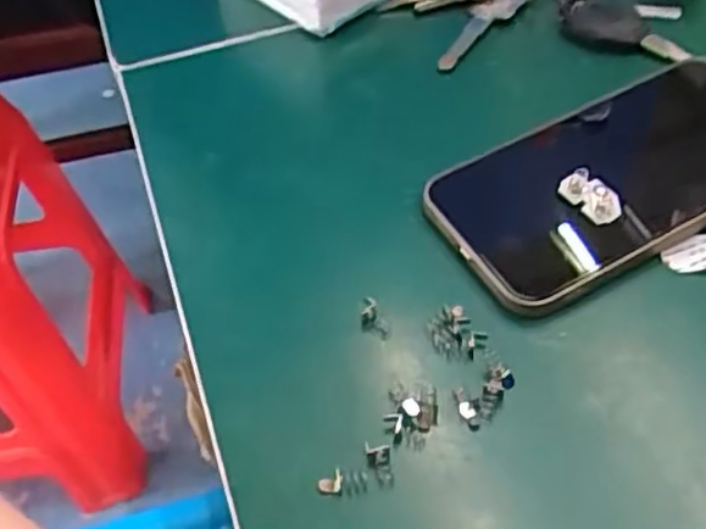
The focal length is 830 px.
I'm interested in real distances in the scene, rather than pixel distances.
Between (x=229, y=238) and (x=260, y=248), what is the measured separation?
15 millimetres

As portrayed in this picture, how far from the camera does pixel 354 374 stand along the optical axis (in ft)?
0.98

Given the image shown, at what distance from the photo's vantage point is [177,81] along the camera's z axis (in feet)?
1.36

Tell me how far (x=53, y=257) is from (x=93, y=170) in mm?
143

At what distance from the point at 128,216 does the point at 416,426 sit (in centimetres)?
109.0

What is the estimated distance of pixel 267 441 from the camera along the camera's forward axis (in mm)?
286

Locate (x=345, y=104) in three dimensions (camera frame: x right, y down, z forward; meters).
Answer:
(-0.003, -0.076, 0.395)

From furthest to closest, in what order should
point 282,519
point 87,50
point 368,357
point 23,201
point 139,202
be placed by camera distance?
1. point 139,202
2. point 23,201
3. point 87,50
4. point 368,357
5. point 282,519

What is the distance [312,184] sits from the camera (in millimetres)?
364

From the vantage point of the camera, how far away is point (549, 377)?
29.2 centimetres

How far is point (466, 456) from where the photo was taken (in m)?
0.28

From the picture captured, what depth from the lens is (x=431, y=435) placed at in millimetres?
282

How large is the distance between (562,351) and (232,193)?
0.515ft

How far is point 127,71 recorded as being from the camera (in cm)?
41.8

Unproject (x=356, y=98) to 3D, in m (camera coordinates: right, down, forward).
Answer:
(0.002, -0.080, 0.398)

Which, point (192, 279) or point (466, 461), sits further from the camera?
point (192, 279)

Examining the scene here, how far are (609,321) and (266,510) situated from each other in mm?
141

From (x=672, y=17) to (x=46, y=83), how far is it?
1322mm

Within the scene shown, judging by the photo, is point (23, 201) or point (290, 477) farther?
point (23, 201)

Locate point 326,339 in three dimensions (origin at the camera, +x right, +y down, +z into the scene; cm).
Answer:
(-1.0, 2.8, 31.1)

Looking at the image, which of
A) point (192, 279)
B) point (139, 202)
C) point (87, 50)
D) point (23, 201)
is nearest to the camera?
point (192, 279)

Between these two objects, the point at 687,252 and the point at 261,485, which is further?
the point at 687,252

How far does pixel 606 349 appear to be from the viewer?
0.30m
